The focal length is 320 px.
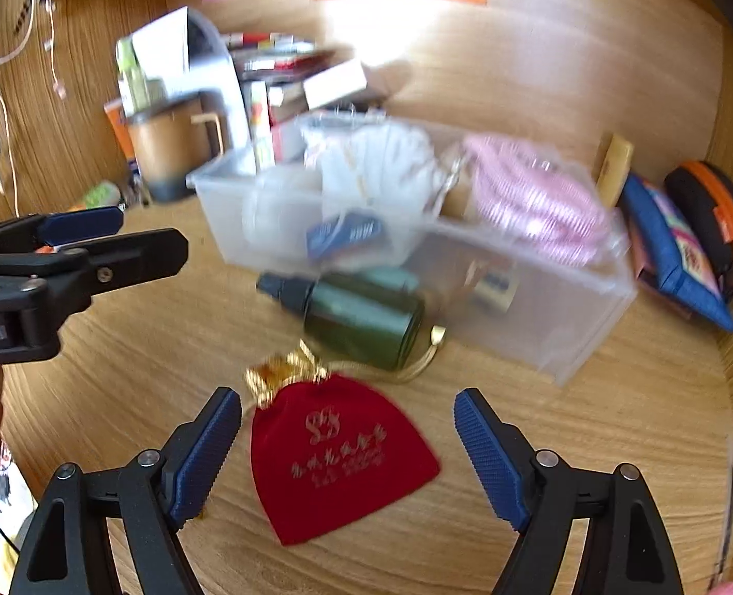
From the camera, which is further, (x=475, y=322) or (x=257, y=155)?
(x=257, y=155)

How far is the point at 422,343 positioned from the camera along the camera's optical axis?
0.583ft

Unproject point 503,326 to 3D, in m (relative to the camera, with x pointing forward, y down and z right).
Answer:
(0.155, 0.014, 0.071)

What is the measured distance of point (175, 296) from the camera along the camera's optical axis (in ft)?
0.666

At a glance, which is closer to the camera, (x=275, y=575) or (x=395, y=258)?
(x=275, y=575)

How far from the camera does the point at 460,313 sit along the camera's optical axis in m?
0.163

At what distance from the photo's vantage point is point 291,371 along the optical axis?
14.5 cm

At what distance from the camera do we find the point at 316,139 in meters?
0.296

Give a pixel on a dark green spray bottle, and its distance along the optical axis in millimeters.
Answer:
[357, 314], 151 millimeters

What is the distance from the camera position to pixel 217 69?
24.4cm

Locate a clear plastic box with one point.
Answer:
[578, 324]

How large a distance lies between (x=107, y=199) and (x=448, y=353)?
1.377 ft

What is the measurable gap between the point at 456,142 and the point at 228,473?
278mm

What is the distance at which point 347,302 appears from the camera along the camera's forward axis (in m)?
0.153

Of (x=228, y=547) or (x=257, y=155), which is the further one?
(x=257, y=155)

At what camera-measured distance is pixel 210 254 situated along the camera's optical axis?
0.775ft

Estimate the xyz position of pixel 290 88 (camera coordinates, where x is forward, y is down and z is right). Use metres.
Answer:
(0.282, -0.225, -0.077)

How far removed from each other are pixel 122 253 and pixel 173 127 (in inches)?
9.94

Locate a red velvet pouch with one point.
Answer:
[335,453]

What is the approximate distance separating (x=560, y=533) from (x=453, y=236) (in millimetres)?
113
